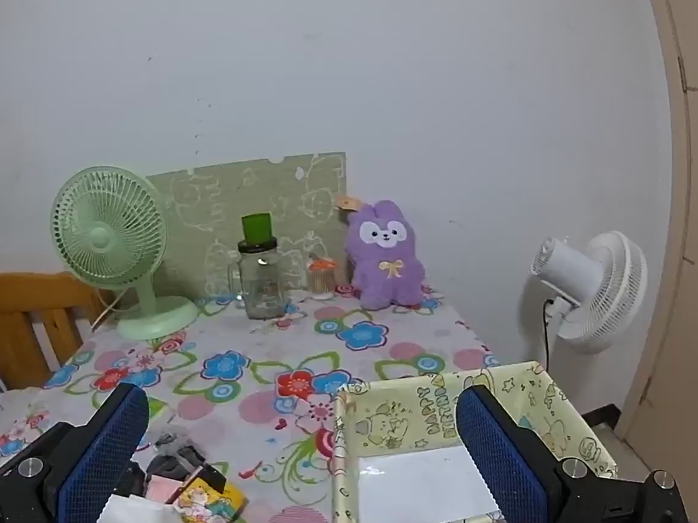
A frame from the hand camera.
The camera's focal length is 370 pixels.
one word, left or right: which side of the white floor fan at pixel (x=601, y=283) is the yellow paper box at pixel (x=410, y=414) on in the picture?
left
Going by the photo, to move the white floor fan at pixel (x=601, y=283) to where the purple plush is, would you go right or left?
left
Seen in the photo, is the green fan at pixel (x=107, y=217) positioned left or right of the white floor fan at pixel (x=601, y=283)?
left
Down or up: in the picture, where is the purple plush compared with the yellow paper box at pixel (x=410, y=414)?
up
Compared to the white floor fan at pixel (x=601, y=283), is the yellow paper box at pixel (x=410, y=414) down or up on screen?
down
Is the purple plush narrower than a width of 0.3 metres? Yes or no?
Yes.
